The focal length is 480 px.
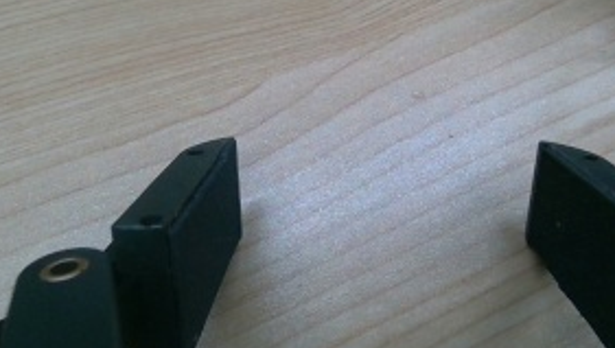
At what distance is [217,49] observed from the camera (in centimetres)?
13.9

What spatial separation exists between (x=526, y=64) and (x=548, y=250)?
64 mm

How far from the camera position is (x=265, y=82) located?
13.4cm

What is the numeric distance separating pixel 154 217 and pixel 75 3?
0.369 ft

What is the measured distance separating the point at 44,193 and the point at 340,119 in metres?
0.077

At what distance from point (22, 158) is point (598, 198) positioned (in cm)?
13.1

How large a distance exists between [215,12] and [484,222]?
9.9cm

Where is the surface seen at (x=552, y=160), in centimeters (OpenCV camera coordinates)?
(4.4, -0.2, 8.2)

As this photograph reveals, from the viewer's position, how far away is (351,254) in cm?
11.2

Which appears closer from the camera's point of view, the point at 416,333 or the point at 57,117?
the point at 416,333

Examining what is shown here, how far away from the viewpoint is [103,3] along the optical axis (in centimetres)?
14.8

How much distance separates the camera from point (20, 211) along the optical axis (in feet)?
0.396

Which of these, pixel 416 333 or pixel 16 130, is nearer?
pixel 416 333

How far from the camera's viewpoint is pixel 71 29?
144 millimetres

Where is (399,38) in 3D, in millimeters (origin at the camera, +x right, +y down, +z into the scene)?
(27, -40, 138)

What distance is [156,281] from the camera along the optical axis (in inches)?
2.60

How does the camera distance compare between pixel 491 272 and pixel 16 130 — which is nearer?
pixel 491 272

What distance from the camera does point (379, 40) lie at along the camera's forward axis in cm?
13.8

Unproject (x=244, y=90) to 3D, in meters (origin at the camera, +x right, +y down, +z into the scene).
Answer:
(-0.017, -0.023, 0.132)

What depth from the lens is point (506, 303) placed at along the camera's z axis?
0.344 feet

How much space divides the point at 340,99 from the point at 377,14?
33 millimetres
